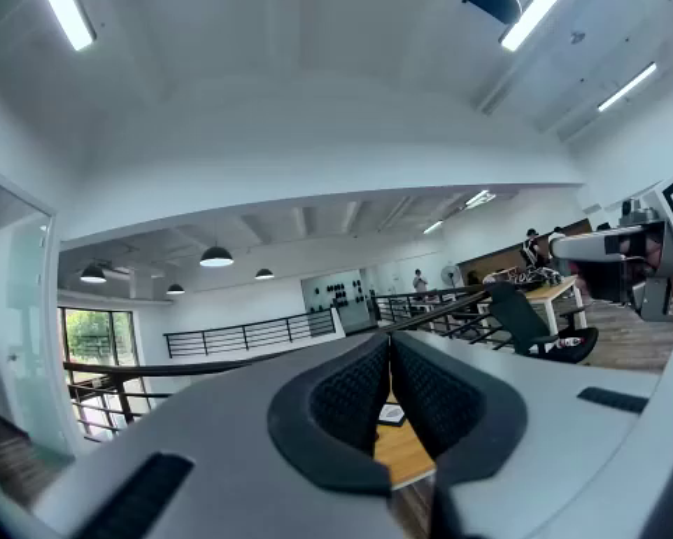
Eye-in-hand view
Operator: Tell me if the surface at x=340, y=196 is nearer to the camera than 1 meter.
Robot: no
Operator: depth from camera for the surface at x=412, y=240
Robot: 7.76 meters
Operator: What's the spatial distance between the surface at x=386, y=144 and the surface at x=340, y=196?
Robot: 0.79 meters
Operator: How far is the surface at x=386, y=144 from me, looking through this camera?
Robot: 1.89 meters
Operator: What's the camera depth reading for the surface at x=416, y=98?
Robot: 2.02 meters
